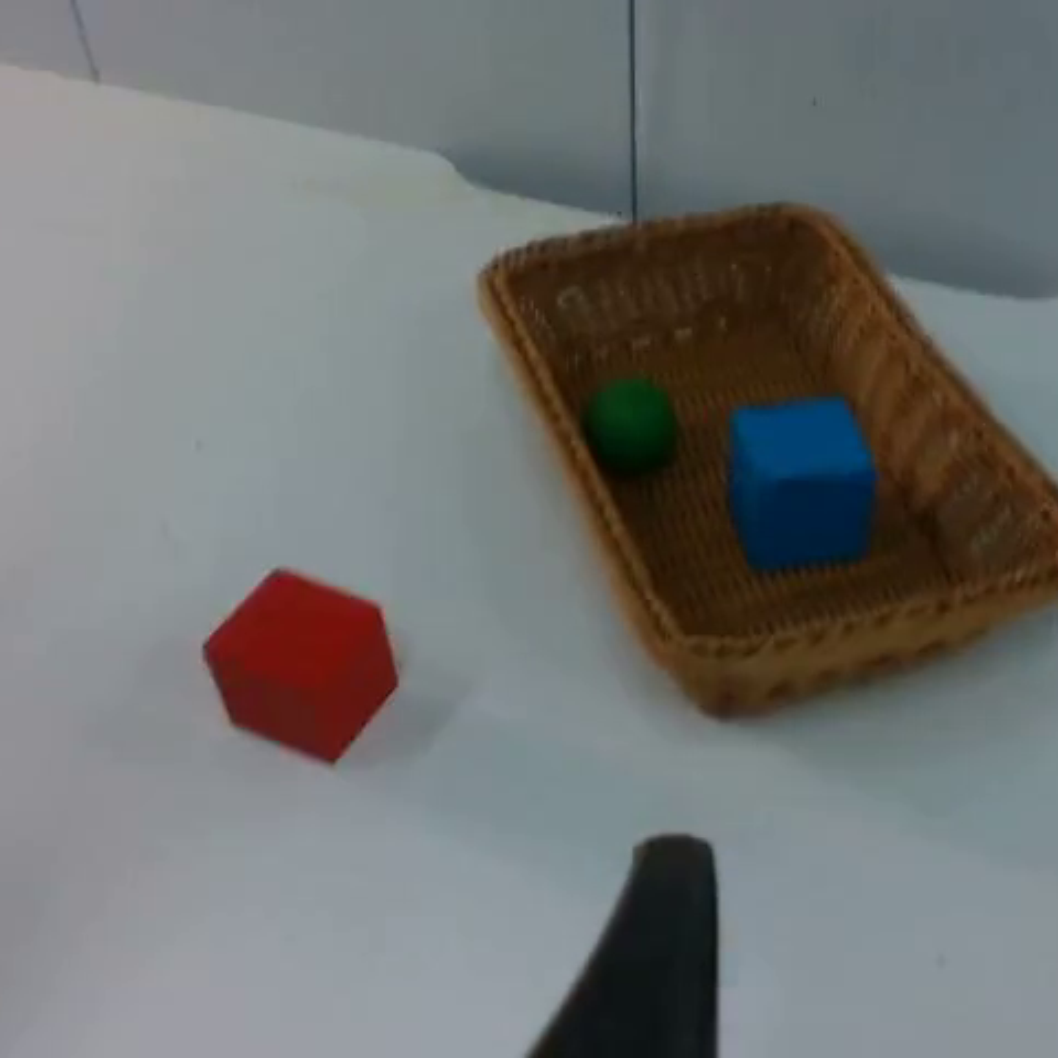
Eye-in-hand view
What's the actual width across the red cube seen at x=298, y=660? Tell me briefly. Approximately 7.0 centimetres.
Which would the camera see as farther away: the blue cube seen at x=803, y=474 or the basket seen at x=743, y=307? Tell me briefly. The basket, it's more distant.
If you measured straight from the blue cube seen at x=803, y=474 to the basket seen at x=743, y=307 with a ruler, what would you get? Tell me briefly. Looks like 19.1 centimetres.
Let me know the depth of the red cube seen at x=298, y=660. Tell me briefly. I'd say 49.5 centimetres.
